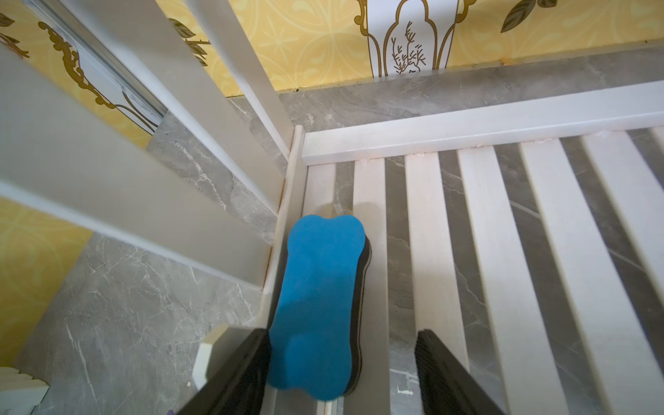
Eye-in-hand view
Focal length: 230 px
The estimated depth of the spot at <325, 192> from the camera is 149 mm.
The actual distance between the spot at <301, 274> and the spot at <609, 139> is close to 173 mm.
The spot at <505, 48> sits 356 mm from the camera.
